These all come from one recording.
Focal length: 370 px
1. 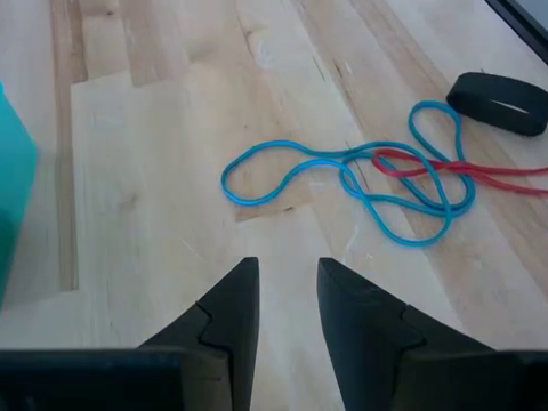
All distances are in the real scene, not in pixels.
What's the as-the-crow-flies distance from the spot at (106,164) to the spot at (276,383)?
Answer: 160mm
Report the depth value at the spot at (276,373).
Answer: 167mm
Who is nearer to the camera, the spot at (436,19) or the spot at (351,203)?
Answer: the spot at (351,203)
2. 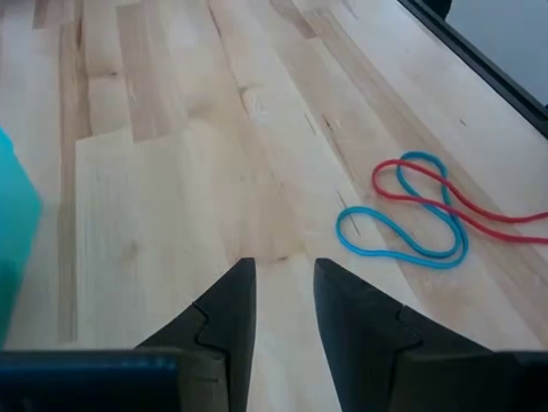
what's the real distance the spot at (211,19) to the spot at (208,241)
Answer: 251mm
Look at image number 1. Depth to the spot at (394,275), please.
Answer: 188mm
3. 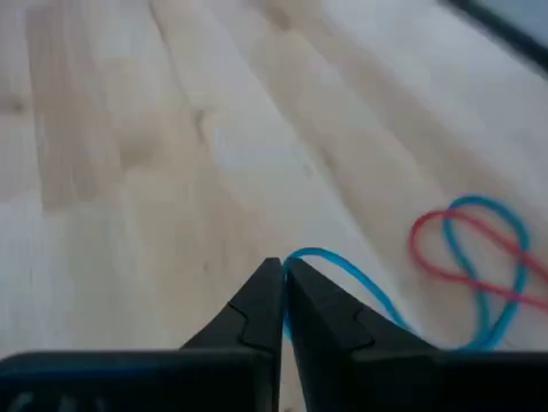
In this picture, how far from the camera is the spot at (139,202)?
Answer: 177mm
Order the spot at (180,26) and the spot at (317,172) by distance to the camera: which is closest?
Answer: the spot at (317,172)
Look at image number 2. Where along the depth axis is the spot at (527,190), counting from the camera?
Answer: 237mm
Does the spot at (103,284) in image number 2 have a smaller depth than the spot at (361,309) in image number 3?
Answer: nope
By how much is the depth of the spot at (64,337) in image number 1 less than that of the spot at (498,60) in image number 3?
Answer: 44mm
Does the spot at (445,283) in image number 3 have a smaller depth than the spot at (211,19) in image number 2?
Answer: yep
